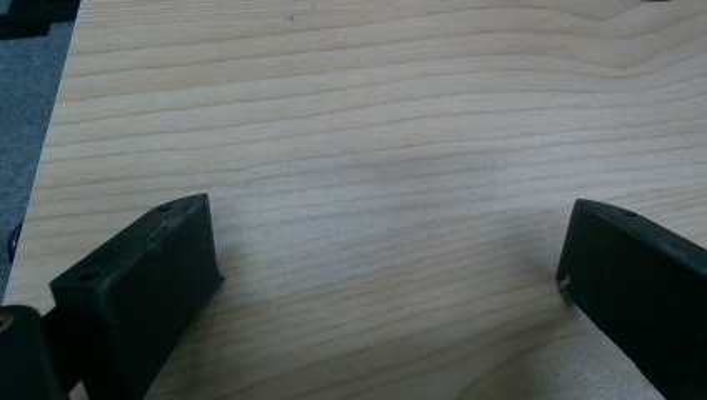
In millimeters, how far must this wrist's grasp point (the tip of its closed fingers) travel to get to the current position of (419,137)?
29

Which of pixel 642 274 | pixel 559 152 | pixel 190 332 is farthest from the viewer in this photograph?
pixel 559 152

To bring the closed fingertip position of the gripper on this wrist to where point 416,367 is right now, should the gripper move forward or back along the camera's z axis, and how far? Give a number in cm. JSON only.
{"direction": "back", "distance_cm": 2.5}

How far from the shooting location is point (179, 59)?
127 mm

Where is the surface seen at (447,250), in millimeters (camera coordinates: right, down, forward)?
(26, 14, 100)

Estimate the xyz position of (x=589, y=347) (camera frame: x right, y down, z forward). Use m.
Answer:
(0.060, 0.037, 0.090)

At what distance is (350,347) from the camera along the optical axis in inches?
3.50

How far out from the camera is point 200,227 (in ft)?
0.253

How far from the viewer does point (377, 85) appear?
0.407ft

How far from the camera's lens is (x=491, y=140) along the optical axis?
0.115 meters

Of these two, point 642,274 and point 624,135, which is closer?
point 642,274

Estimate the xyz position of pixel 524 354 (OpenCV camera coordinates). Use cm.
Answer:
(4.3, 3.8, 8.9)

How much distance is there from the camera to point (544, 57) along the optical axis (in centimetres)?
13.1

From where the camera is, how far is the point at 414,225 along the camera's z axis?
103mm

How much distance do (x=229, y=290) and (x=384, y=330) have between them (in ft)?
0.136

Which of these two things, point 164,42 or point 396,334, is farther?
point 164,42

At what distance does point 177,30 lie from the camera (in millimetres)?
133

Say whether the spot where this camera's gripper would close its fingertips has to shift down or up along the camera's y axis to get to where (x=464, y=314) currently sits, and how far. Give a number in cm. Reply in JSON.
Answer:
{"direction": "down", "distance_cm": 2.3}

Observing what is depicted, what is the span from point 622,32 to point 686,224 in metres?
0.079

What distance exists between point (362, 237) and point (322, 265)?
14 mm

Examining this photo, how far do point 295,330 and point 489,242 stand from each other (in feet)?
0.189

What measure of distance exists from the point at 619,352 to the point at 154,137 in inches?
5.66

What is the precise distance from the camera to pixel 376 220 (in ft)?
0.339

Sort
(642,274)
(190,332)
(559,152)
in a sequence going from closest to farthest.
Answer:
1. (642,274)
2. (190,332)
3. (559,152)

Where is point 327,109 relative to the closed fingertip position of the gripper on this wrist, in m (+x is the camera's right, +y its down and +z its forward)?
(-0.019, -0.037, 0.007)

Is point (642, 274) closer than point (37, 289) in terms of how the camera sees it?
Yes
